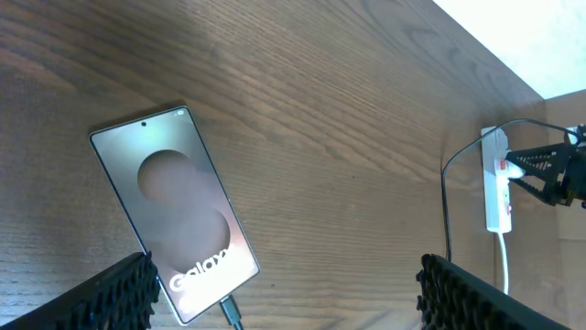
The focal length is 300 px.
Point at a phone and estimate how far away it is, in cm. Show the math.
Location: (151, 151)
Edges: (136, 119), (222, 297)
Size in pixels = √((222 - 136)² + (297 - 119)²) = 198 px
Actual size ≈ 16.0 cm
Depth = focal length · actual size / size in pixels = 300 · 16.0 / 198 = 24.2 cm
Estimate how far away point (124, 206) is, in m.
0.220
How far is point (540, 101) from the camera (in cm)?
89.2
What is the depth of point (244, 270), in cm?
26.3
